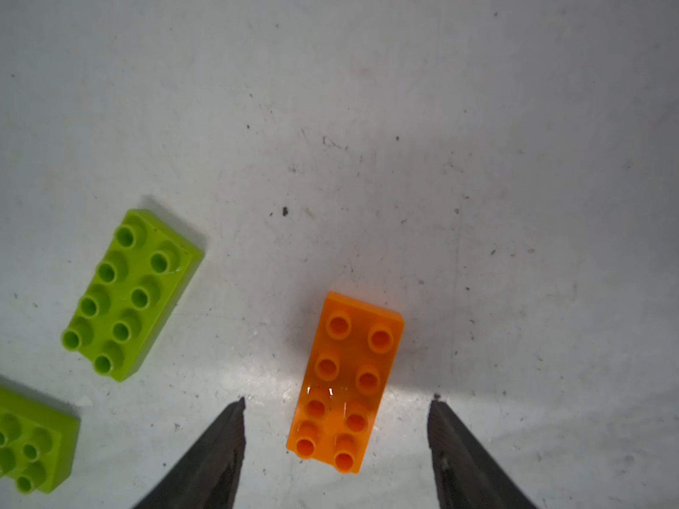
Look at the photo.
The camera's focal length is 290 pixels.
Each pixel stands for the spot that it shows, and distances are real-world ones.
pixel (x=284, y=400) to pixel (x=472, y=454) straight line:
3 in
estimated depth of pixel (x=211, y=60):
5 in
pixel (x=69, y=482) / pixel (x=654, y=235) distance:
11 in
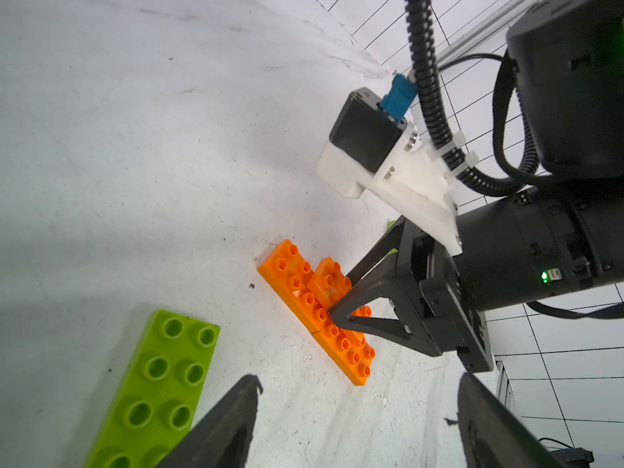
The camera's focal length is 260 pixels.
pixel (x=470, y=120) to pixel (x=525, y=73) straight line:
26 in
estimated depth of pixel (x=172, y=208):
6 in
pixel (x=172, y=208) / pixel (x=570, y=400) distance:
30 in
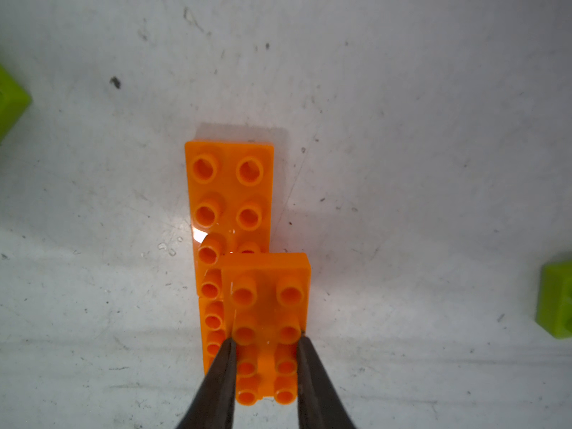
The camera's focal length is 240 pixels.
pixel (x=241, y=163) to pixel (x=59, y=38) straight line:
3 in
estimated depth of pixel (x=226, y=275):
3 in
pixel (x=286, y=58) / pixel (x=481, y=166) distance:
3 in
